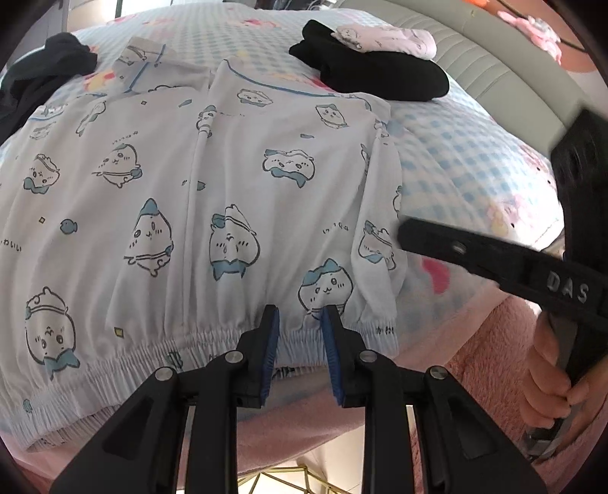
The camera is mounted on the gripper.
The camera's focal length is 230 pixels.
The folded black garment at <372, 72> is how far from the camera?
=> 29.5cm
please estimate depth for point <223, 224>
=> 12.0cm
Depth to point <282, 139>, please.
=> 17.2cm
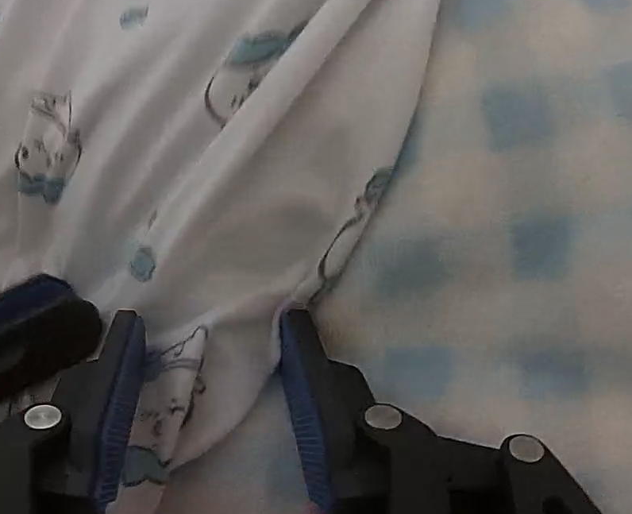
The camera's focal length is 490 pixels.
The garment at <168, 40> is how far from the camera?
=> 12.9cm
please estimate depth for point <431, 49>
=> 10.3cm
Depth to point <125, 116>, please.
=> 12.7cm
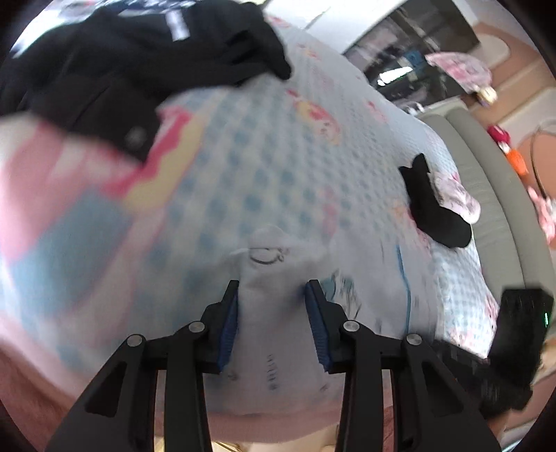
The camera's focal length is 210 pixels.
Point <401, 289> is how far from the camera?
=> 26.1cm
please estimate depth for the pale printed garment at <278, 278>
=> 12.2cm
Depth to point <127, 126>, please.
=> 10.2cm
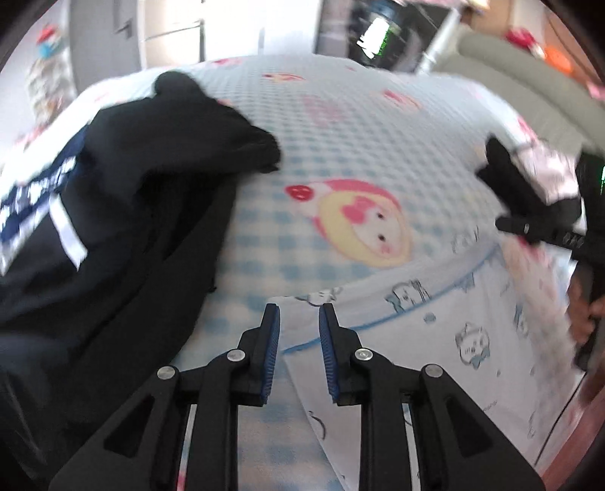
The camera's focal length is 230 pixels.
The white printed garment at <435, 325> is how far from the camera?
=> 15.4cm
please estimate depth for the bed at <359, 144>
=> 32.3cm
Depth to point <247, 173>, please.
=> 24.5cm
